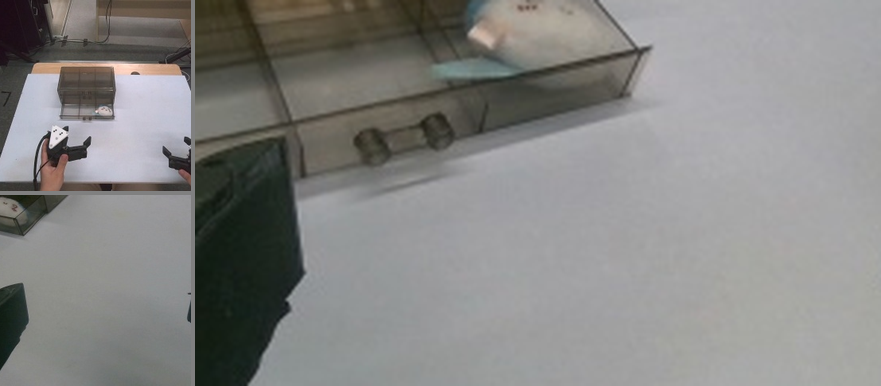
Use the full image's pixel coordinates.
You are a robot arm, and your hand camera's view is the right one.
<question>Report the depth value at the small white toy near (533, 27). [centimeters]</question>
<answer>25.0 centimeters</answer>
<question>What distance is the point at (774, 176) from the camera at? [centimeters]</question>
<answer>28.2 centimeters</answer>
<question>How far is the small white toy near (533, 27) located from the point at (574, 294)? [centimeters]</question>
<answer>10.5 centimeters</answer>
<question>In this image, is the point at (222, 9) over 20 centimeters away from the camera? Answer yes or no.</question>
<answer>Yes</answer>
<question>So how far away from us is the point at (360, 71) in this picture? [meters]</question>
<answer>0.269 meters</answer>
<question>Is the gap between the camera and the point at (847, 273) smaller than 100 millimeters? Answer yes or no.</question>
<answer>No</answer>
